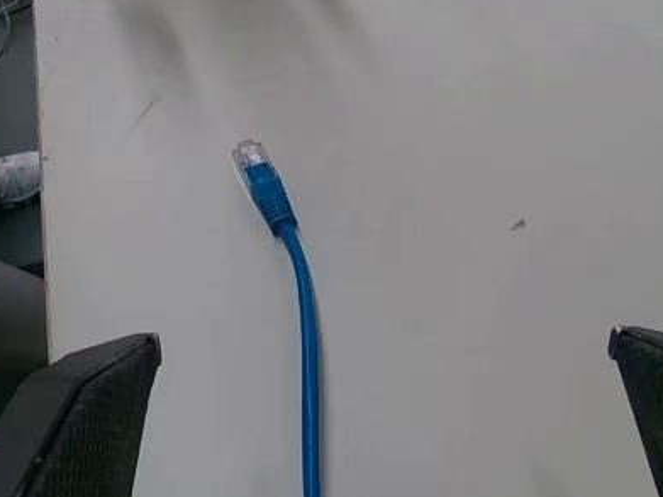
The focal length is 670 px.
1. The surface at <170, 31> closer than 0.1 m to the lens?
no
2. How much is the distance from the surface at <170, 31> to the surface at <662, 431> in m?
0.269
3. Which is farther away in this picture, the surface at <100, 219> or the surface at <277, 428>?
surface at <100, 219>
